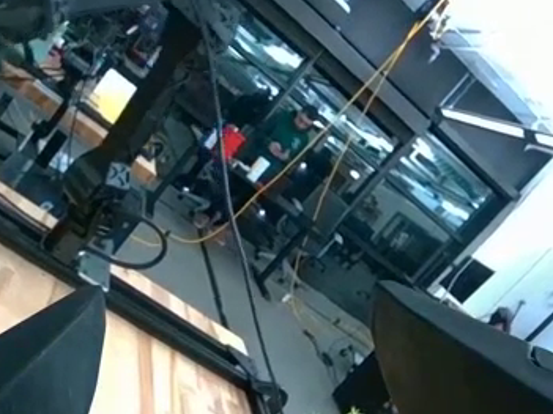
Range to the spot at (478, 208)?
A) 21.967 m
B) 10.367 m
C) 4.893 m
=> C
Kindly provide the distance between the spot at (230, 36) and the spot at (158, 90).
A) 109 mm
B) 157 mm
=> A
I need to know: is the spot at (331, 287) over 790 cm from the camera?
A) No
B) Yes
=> A
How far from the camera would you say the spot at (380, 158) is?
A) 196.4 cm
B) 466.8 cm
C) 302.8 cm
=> B
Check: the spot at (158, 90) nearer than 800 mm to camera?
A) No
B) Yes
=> B
